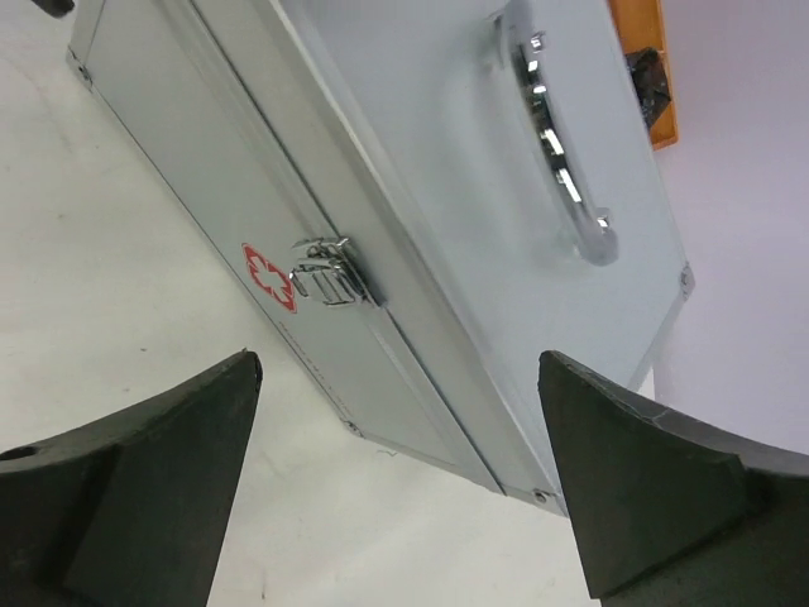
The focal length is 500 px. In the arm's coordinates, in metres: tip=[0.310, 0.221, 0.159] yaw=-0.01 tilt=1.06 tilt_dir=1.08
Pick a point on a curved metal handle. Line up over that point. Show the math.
Curved metal handle: at (597, 239)
Where the gripper would land: (219, 335)
Gap right in the image ≈ 0.067 m
Gap up in the image ≈ 0.040 m
Image right, in the arm's axes = (cos(yaw), sin(yaw)) = (cos(-0.01), sin(-0.01)) = (1.000, -0.010)
Image up, in the arm's axes = (-sin(yaw), cos(yaw)) = (0.010, 1.000)
Move = gap right × image right + gap up × image up = 0.067 × (1.000, -0.010) + 0.040 × (0.010, 1.000) = (0.067, 0.039) m
Target = tip + move = (0.310, 0.221) + (0.067, 0.039) = (0.377, 0.260) m
Length of the move = √(0.067² + 0.039²) = 0.078 m
Lined up before moving (within 0.02 m)? 0.078 ≥ 0.02, so no
